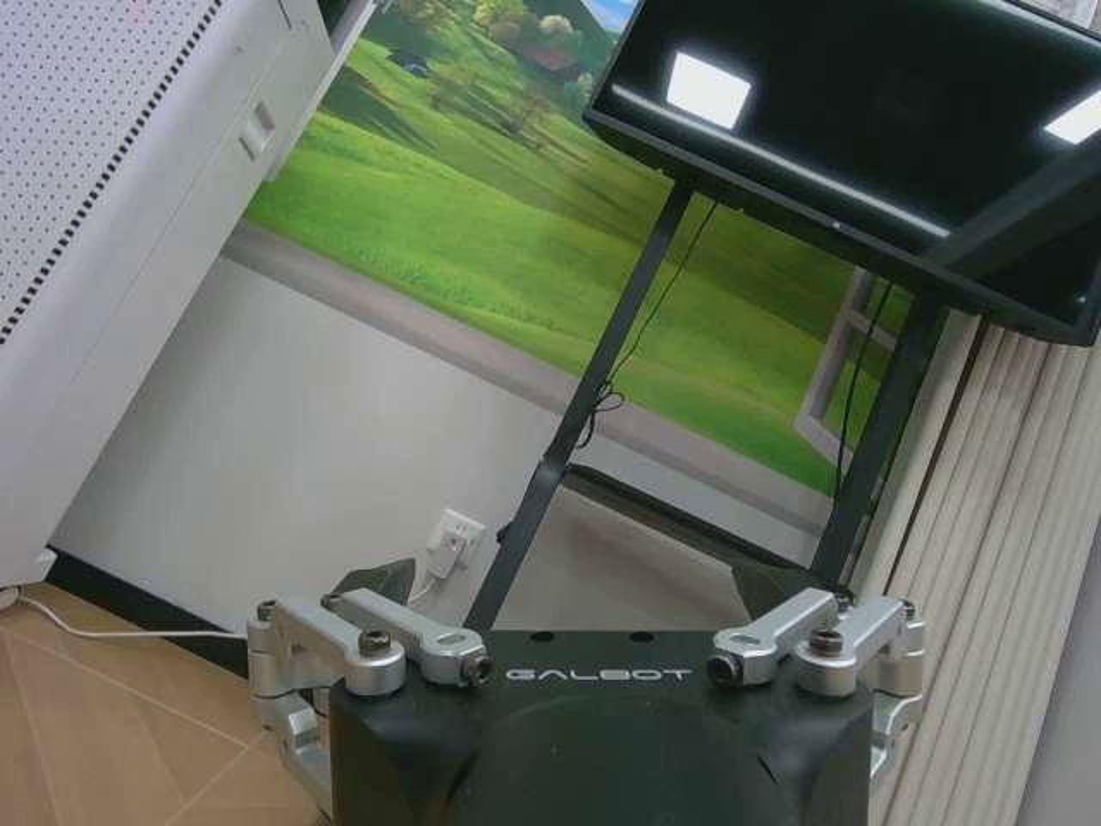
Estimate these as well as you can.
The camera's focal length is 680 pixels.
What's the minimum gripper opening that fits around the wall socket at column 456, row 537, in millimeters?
approximately 84 mm
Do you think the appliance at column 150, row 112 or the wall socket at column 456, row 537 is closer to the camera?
the appliance
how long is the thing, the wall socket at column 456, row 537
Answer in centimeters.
approximately 12.3 cm
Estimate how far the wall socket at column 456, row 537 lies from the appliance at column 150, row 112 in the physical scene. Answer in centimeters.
approximately 80.5 cm
